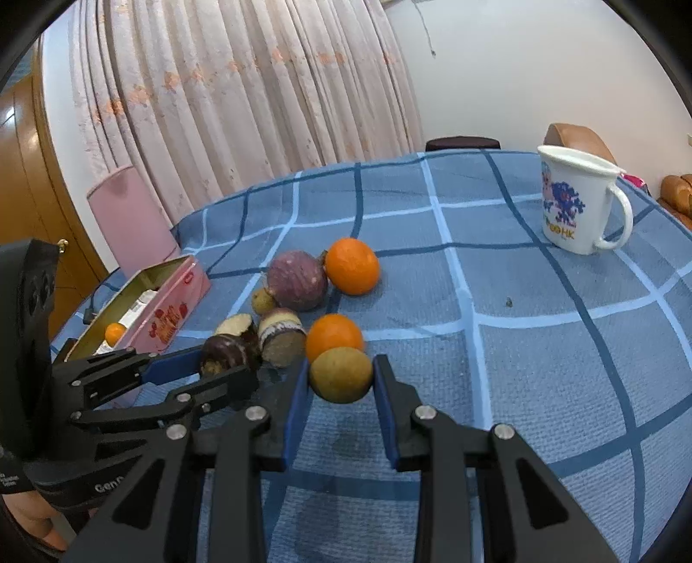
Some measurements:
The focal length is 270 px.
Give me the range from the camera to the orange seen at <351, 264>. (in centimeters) approximately 20cm
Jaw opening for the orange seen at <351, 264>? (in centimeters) approximately 5cm
